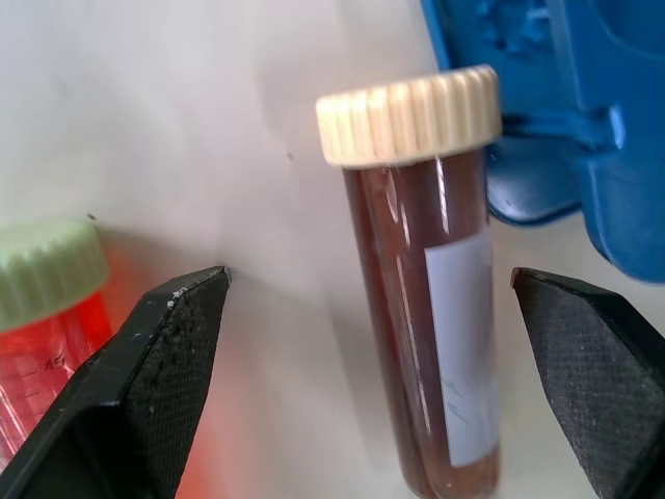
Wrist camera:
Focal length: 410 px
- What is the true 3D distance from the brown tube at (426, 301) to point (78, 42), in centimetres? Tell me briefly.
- The Euclidean distance from the brown tube at (426, 301) to point (78, 42) measures 9.2 centimetres.
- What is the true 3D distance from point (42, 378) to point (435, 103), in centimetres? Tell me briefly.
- The Euclidean distance from point (42, 378) to point (435, 103) measures 9.8 centimetres.
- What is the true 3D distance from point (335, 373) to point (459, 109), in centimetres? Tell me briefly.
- The Euclidean distance from point (335, 373) to point (459, 109) measures 7.7 centimetres.
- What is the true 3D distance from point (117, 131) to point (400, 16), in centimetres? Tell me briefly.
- The Euclidean distance from point (117, 131) to point (400, 16) measures 6.9 centimetres.
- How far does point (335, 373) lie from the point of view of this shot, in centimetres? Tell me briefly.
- The z-distance from the camera to point (335, 373) is 11.5 centimetres.
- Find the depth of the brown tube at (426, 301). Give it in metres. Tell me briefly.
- Seen from the camera, the brown tube at (426, 301) lies at a depth of 0.084 metres.
